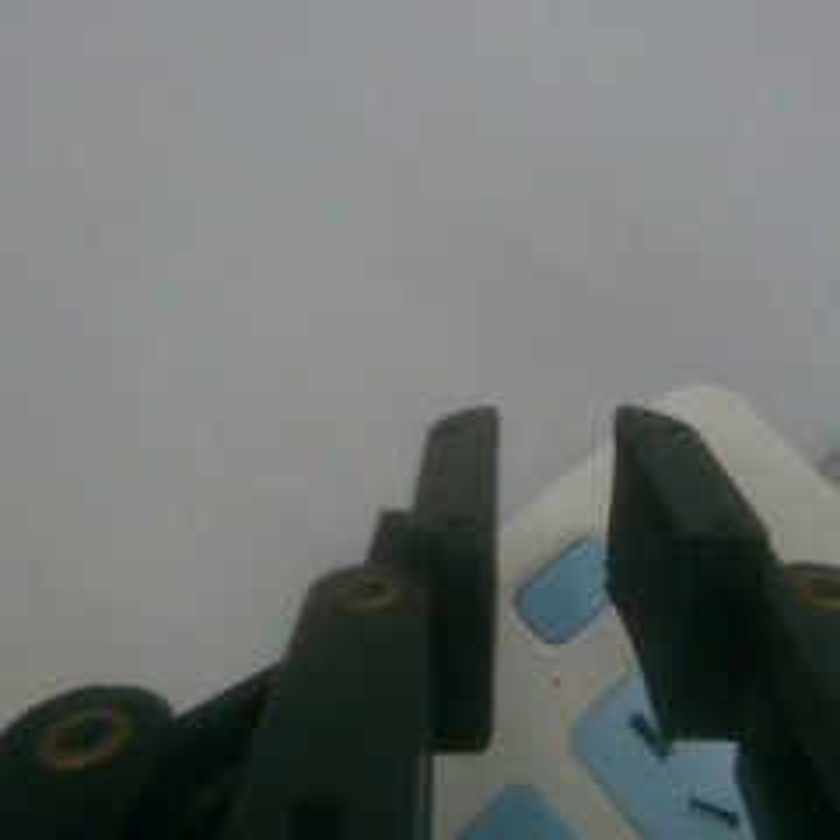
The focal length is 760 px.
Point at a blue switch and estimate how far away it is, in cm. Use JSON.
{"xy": [565, 596], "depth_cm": 13.1}
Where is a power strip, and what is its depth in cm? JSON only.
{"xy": [575, 778], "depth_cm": 12.0}
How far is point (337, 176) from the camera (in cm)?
19.9
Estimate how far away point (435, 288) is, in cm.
18.9
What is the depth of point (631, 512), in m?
0.091
